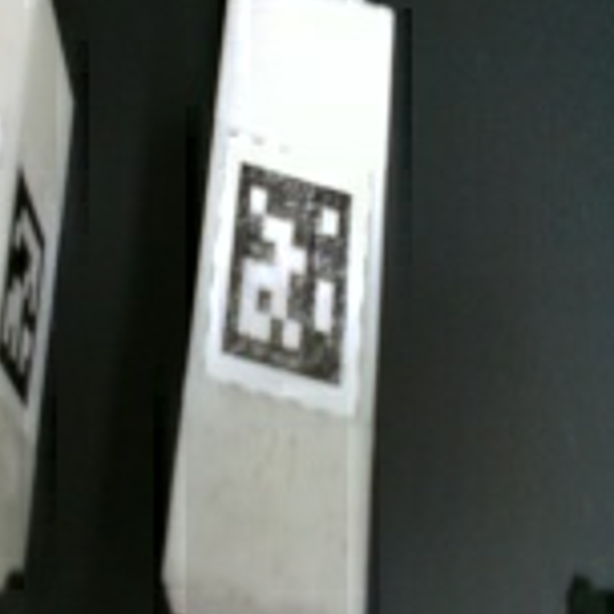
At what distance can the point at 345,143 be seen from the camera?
0.368ft

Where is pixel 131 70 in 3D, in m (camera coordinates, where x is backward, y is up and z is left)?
(-0.143, 0.030, 0.040)

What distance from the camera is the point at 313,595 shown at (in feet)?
0.311

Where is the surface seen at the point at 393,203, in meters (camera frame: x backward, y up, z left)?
(-0.146, 0.013, -0.020)

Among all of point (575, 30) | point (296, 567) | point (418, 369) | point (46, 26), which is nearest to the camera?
point (296, 567)

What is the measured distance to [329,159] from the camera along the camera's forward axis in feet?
0.365

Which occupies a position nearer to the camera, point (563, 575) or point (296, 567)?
point (296, 567)

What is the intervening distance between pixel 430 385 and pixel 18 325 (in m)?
0.083

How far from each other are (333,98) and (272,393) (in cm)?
3.3

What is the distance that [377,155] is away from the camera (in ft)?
0.370

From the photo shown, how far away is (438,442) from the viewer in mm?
137

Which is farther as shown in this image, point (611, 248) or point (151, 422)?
point (611, 248)

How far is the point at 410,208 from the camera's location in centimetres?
14.6

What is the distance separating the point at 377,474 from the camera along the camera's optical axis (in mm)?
133

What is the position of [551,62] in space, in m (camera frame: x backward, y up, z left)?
(-0.160, 0.033, -0.059)

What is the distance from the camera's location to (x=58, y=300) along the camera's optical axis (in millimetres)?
130

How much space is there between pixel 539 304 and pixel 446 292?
0.82 inches

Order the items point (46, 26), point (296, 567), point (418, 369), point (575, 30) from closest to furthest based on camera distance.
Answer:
point (296, 567), point (46, 26), point (418, 369), point (575, 30)

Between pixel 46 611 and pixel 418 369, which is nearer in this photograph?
pixel 46 611

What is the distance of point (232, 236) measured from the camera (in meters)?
0.106

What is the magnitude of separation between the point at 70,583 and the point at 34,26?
5.9cm

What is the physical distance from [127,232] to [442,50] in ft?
0.258

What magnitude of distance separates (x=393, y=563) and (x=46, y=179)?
8.1cm
